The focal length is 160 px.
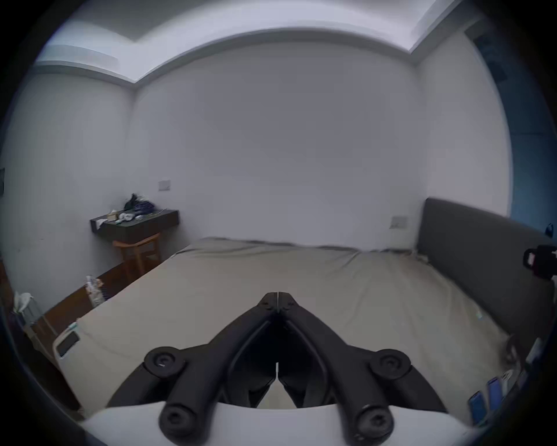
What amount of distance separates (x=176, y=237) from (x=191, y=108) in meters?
1.278

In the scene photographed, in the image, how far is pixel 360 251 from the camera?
1242 millimetres

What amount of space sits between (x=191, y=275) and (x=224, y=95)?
1415mm

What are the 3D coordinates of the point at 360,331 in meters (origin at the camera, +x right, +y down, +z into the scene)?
(0.307, 0.407, 0.488)

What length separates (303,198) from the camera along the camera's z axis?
1222 millimetres

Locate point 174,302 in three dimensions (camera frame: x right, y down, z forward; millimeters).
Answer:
(-465, 353, 589)

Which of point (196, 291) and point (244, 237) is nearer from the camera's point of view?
point (196, 291)

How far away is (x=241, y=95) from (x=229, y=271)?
1.342 metres

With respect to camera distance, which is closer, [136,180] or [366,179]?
[366,179]

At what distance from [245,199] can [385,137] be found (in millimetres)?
1240

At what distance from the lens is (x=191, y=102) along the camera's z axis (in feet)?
3.690

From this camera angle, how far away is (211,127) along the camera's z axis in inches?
46.10

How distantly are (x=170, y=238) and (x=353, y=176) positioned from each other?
180.7 centimetres

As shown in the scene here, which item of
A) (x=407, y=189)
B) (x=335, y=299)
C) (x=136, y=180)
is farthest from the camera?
(x=136, y=180)

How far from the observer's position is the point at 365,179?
3.674ft

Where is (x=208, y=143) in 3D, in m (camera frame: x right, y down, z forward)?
(-0.590, -0.678, 1.206)

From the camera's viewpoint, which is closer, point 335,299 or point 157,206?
point 335,299

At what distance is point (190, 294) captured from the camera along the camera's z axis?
0.664 meters

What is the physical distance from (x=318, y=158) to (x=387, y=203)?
0.667m

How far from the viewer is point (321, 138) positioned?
1093 mm

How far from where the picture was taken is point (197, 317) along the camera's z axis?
1.759ft

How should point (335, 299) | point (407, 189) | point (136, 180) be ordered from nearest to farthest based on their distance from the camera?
point (335, 299), point (407, 189), point (136, 180)

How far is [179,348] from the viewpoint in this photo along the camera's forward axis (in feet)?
1.230
